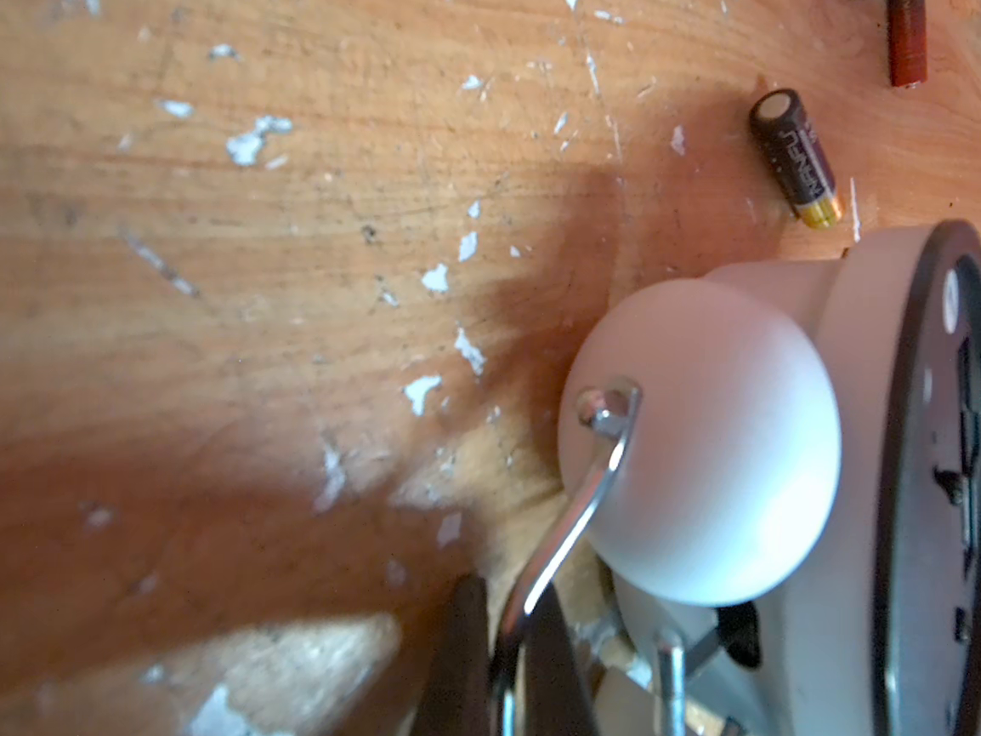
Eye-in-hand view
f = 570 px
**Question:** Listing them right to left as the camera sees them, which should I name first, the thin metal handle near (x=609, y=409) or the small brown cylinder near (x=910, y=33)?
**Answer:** The small brown cylinder

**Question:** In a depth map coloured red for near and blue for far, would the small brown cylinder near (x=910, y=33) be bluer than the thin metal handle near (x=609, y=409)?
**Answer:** Yes

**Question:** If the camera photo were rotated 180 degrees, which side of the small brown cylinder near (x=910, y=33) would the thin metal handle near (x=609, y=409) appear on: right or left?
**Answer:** Right

